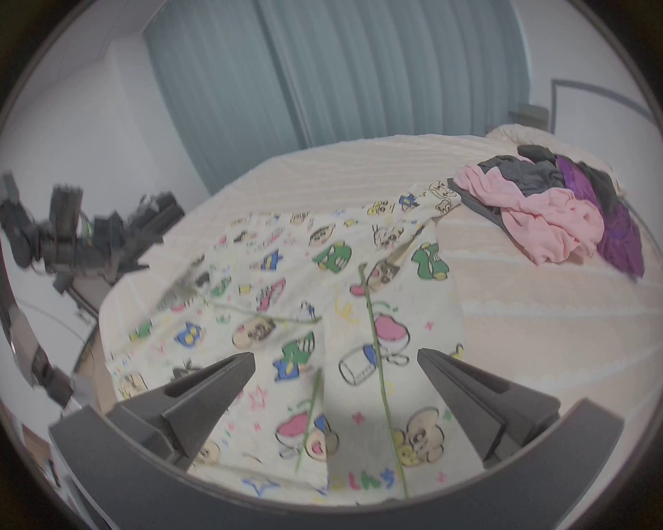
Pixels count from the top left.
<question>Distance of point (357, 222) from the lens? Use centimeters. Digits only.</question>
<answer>28.2</answer>
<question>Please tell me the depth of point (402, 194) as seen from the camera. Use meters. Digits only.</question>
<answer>0.305</answer>
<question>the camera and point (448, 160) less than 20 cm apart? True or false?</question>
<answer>False</answer>
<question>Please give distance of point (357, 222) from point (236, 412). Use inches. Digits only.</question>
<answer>11.4</answer>
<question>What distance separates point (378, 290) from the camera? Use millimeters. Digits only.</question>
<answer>179</answer>
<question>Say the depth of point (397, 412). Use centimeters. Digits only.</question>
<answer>10.2</answer>
